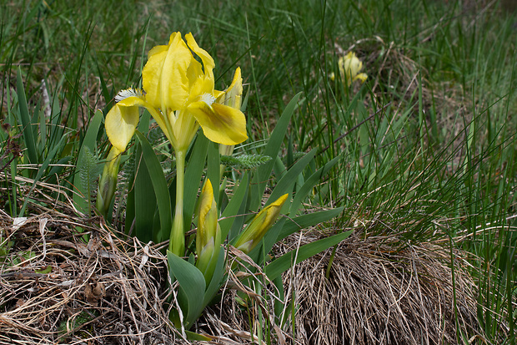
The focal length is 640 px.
How wide does the hand have to open to take the pale green sheath at bud base seen at (x=208, y=233)? Use millimetres. A rough figure will do. Answer: 15
From end to end, how long is the thin green stem seen at (x=179, y=208)? Use millimetres. A rough figure will do. Answer: 66
How wide does the hand have to open to take the iris standard petal seen at (x=168, y=74)? Use millimetres. A rough figure will do. Answer: 27
What is the true length of the pale green sheath at bud base seen at (x=208, y=233), not its size in pixels? Use millimetres. A rough figure will do. Answer: 65
